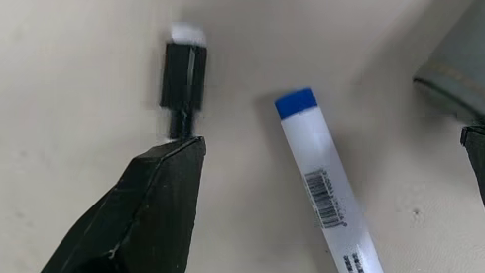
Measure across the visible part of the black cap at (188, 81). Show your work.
Physical size ~ 1.5 cm
Edges: (162, 79), (203, 83)
Size in the image = sqrt((203 - 162)**2 + (83 - 79)**2) = 41 px
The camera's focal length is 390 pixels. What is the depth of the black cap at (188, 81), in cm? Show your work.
Depth = focal length * physical size / size in the image = 390 * 1.5 / 41 = 14.3 cm
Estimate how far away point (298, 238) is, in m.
0.143
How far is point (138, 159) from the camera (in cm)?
7.8
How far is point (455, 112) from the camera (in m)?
0.124
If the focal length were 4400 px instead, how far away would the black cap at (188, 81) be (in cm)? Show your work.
Depth = focal length * physical size / size in the image = 4400 * 1.5 / 41 = 161.0 cm
